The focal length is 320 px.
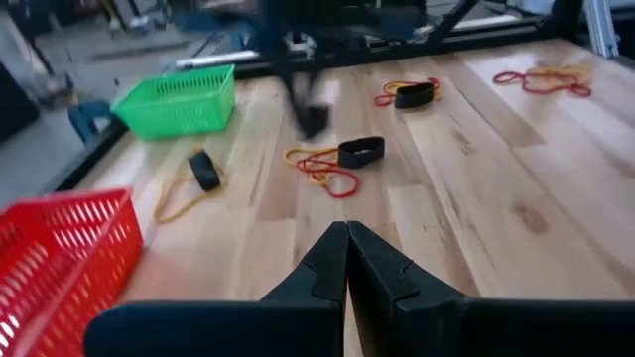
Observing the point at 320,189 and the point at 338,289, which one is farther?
the point at 320,189

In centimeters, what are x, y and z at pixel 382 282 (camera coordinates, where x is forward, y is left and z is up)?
(6.6, -1.3, -2.1)

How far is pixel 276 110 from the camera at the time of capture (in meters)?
0.480

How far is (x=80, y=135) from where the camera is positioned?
51.7 cm

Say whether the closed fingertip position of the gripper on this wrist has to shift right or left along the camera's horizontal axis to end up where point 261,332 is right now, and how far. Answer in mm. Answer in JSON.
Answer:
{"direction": "left", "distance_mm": 17}

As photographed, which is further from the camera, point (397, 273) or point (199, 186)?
point (199, 186)

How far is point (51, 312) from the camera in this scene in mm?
186

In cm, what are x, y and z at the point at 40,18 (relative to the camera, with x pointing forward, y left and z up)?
(391.7, 343.2, 200.5)

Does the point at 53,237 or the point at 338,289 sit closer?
the point at 338,289

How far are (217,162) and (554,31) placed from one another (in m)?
0.600

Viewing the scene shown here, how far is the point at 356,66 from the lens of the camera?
57.5 cm

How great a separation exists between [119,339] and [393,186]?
29.3cm

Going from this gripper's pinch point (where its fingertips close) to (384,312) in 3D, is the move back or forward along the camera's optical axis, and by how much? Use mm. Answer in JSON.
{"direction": "back", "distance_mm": 44}

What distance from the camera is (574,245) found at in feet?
0.770

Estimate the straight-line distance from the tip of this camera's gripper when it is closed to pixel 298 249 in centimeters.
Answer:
16.5

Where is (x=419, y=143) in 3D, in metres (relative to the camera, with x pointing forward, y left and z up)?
(0.365, -0.113, 0.043)

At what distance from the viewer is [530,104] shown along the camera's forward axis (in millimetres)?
398

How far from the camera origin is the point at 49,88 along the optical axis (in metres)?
3.369

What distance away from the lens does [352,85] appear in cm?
51.2

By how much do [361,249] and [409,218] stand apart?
20.7cm

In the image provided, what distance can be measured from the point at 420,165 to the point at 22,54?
4.736 metres

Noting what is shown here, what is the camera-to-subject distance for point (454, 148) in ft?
1.139

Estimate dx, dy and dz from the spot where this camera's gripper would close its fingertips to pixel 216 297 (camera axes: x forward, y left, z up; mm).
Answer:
(133, 88, -68)

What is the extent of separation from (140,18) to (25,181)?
402.5 cm

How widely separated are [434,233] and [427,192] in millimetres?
51

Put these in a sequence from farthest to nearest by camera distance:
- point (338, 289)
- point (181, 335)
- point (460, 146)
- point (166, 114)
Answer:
point (166, 114) → point (460, 146) → point (338, 289) → point (181, 335)

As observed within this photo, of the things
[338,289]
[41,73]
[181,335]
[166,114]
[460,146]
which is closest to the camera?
[181,335]
